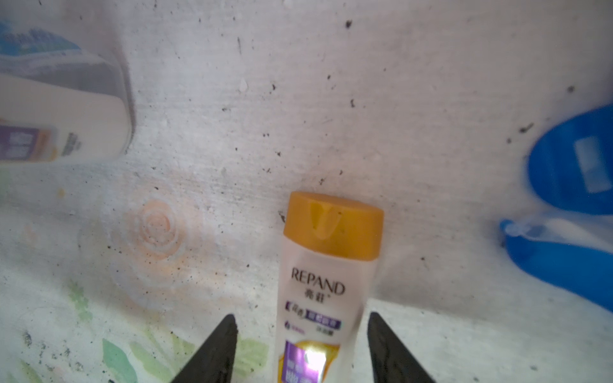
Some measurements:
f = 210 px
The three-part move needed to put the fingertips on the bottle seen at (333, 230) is 0.013m right, 0.037m up and 0.012m forward.
